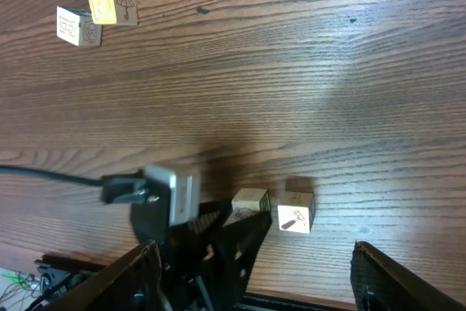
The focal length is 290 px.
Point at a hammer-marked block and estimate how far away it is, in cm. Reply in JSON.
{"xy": [296, 206], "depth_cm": 26.8}
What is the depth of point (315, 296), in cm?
33.7
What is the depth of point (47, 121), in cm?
39.4
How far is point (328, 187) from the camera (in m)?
0.28
